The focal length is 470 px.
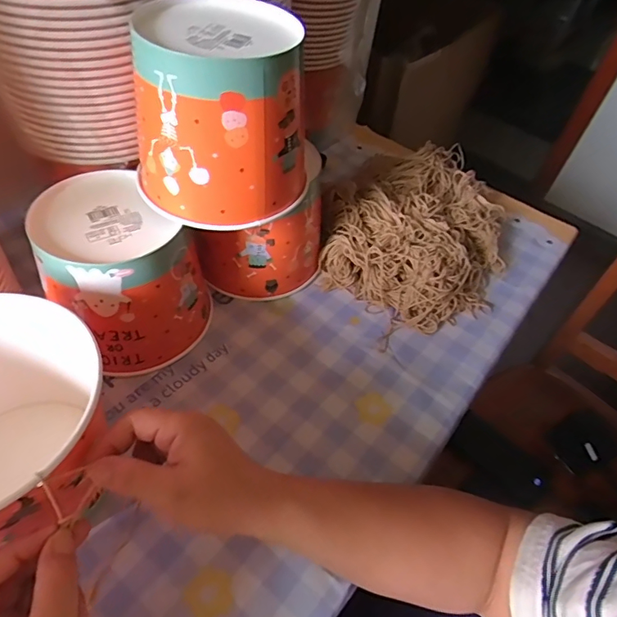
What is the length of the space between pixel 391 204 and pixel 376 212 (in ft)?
0.077

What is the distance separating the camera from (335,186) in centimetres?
59.2

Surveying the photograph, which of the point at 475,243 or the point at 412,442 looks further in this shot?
the point at 475,243

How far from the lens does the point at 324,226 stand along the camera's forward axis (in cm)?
57.9

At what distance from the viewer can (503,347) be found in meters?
0.551

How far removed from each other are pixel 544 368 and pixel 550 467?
0.242 metres

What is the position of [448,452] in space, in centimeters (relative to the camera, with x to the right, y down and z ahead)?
(22.7, 23.2, 75.8)

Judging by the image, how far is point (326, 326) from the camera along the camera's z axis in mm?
531

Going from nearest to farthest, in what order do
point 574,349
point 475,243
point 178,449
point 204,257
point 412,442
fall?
point 178,449, point 412,442, point 204,257, point 475,243, point 574,349

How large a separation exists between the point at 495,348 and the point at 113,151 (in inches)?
18.12

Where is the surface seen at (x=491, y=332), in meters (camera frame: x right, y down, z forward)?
(0.218, 0.029, 0.558)

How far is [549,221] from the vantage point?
0.736m

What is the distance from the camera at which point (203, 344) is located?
0.492 meters

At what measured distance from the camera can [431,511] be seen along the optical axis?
338 millimetres

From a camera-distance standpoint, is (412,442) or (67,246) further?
(412,442)

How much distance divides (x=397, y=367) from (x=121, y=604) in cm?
32.1

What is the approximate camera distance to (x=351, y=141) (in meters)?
0.816

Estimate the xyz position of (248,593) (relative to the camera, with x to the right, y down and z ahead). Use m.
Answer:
(-0.045, 0.214, 0.352)

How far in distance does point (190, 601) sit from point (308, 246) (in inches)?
13.93

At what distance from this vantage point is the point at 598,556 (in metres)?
0.295

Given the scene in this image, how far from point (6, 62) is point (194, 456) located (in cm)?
35.8

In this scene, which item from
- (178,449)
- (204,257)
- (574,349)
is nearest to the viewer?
(178,449)

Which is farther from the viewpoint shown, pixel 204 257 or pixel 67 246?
pixel 204 257
